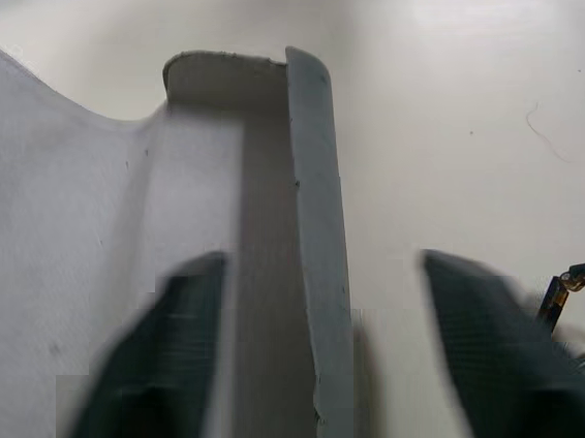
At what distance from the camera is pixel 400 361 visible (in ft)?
0.362

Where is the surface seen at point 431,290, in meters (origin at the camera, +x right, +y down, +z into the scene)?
(0.036, 0.018, 0.104)

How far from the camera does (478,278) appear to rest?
81mm

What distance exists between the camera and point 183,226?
5.07 inches

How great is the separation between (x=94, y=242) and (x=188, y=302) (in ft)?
0.213

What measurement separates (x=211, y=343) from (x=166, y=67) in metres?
0.106

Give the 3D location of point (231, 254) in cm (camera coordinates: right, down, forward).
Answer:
(-1.9, 1.1, 12.4)

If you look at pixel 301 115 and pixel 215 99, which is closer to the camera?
pixel 301 115

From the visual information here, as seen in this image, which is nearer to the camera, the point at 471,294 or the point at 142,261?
the point at 471,294

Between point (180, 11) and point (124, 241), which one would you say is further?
point (180, 11)

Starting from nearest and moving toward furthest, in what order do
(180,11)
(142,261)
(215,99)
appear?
(142,261)
(215,99)
(180,11)

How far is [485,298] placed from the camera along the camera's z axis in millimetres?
75

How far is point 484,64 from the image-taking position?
178 millimetres

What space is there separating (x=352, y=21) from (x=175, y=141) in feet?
0.349

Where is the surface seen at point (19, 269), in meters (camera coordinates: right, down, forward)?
(-0.082, 0.015, 0.120)

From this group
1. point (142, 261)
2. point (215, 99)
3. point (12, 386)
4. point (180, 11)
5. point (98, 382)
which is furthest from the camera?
point (180, 11)

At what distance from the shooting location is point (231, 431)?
0.309ft

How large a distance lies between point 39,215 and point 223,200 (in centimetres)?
5.9

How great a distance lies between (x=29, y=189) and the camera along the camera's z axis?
13.0cm

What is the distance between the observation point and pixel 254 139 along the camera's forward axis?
150 millimetres

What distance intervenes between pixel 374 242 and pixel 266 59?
0.068 meters

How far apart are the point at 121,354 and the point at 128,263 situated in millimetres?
59

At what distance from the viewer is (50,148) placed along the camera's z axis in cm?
14.3
